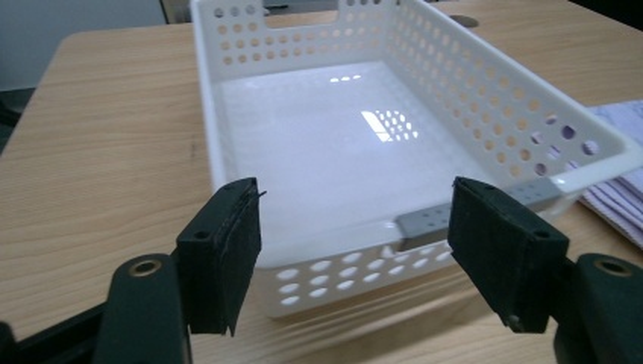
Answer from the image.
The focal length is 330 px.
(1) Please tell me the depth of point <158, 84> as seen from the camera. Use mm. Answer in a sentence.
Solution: In this image, the depth of point <158, 84> is roughly 347 millimetres.
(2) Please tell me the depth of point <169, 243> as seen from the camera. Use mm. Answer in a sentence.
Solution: In this image, the depth of point <169, 243> is roughly 213 millimetres.
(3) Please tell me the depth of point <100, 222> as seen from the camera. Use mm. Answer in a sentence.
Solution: In this image, the depth of point <100, 222> is roughly 224 millimetres.
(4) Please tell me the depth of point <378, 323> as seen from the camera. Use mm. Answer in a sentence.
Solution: In this image, the depth of point <378, 323> is roughly 182 millimetres.
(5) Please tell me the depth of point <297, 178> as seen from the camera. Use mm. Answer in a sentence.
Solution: In this image, the depth of point <297, 178> is roughly 257 millimetres.
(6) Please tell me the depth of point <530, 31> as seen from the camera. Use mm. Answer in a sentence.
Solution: In this image, the depth of point <530, 31> is roughly 479 millimetres.
